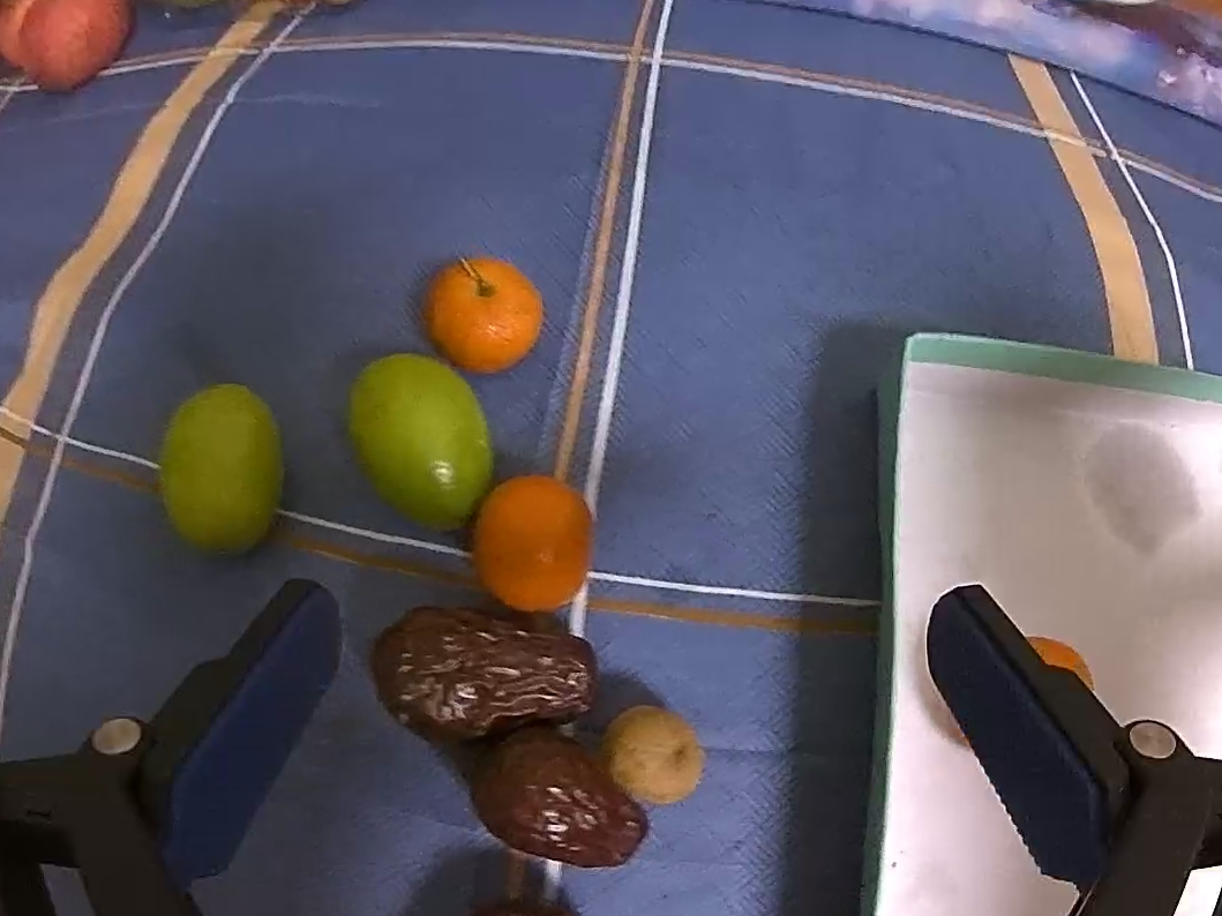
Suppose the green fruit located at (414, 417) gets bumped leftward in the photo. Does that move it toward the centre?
No.
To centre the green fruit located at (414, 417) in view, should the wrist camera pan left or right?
Left.
